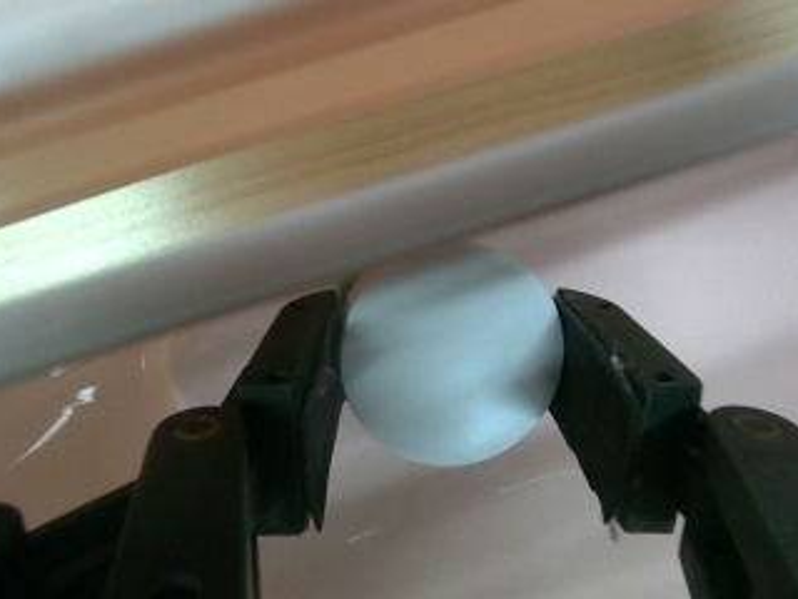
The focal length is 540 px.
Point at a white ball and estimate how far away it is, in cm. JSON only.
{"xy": [452, 363], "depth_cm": 9.2}
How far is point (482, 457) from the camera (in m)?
0.095
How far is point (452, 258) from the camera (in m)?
0.091
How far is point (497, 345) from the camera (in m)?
0.093
